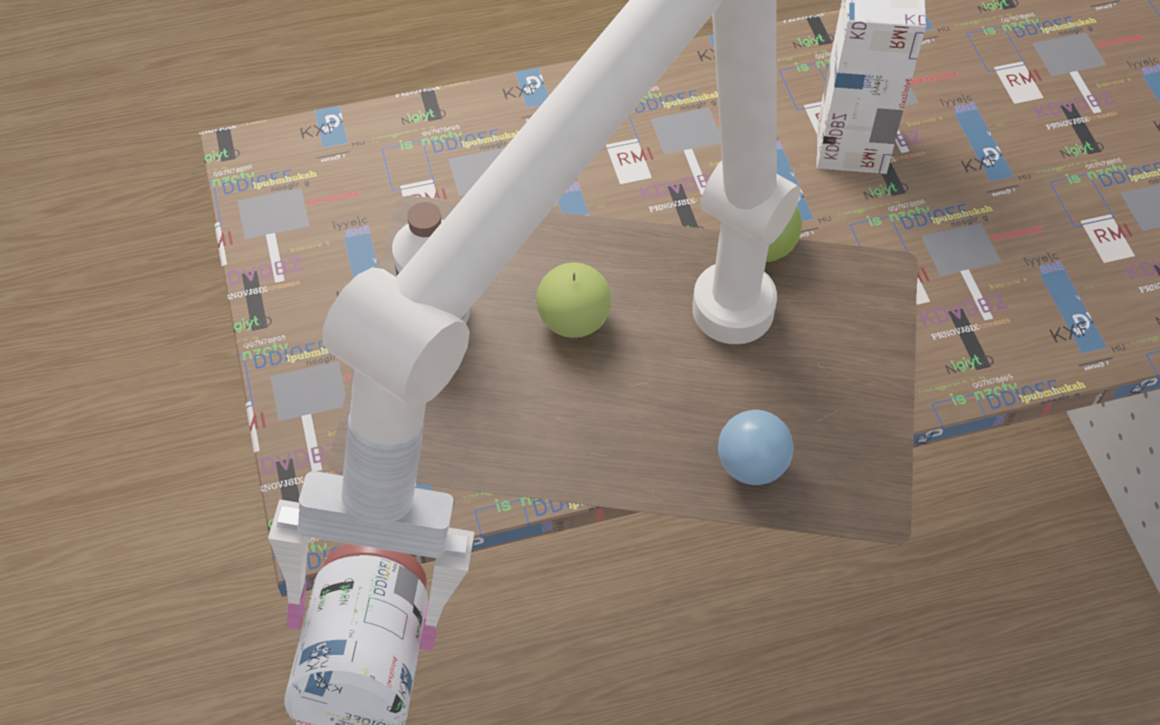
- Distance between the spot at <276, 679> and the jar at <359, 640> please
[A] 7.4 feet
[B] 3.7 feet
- B
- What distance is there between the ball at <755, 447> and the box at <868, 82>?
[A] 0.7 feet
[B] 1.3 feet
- B
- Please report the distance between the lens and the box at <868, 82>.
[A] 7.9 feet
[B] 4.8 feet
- B
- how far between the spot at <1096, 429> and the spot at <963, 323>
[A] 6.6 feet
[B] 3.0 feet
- B
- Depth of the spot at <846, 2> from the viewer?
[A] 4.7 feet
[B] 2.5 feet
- A
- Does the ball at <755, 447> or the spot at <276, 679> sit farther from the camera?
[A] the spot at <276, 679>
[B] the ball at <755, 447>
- A
